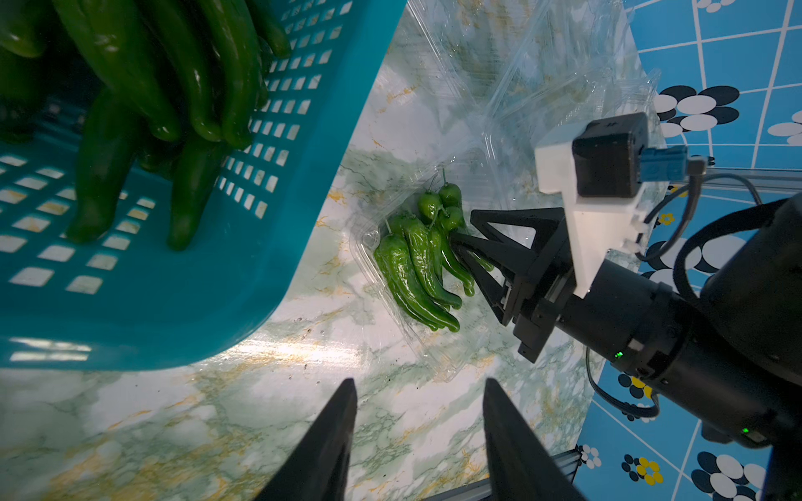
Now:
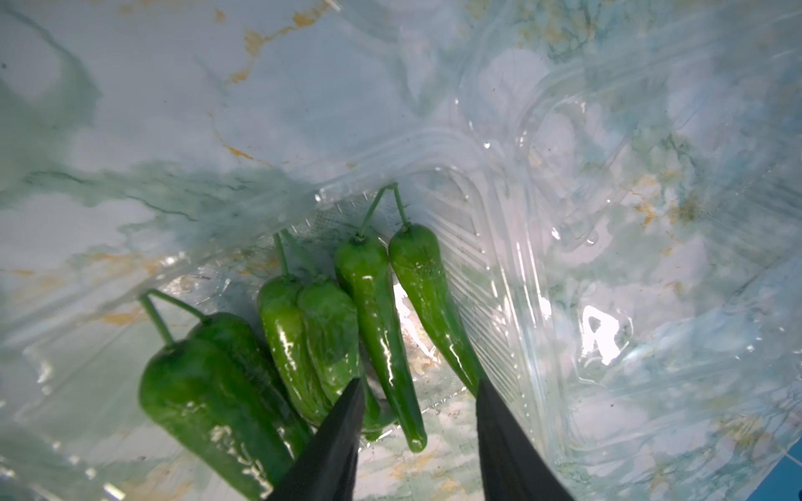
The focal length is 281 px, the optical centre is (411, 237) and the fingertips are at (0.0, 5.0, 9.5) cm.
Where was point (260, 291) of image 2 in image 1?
[388, 219]
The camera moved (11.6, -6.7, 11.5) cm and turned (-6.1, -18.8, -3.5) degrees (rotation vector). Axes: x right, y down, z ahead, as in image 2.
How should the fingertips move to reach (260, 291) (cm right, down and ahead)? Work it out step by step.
Same point in image 1: (388, 219)
Lens distortion: small
Corrected for the turn = (388, 219) rotated by (6.1, 18.8, 3.5) degrees = (484, 189)
Shift in x = 484 - 260 = 224 px
Pixels from centre = 484 - 411 = 73 px
Depth = (focal length * move right - pixels from centre * move ahead) / shift = (281 * 11.6 - 73 * 11.5) / 224 = (3259.6 - 839.5) / 224 = 2420.1 / 224 = 10.8 cm
Right of the camera = (x - centre x) * depth / focal length = (260 - 411) * 10.8 / 281 = -5.8 cm
Down from the camera = (y - centre y) * depth / focal length = (291 - 237) * 10.8 / 281 = 2.1 cm
Offset = (right, down, depth) - fingertips = (-5.8, 2.1, 10.8) - (0.0, 5.0, 9.5) = (-5.8, -2.9, 1.3) cm
Would closing now pinch that exact spot? no
